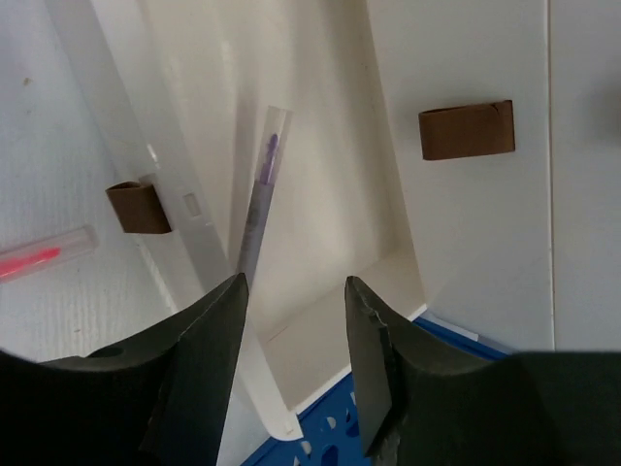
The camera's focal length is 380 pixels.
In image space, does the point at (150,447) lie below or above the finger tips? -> below
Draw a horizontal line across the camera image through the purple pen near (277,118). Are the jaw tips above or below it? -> below
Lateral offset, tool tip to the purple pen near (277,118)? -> 16 mm to the left
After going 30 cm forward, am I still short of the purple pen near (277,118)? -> no
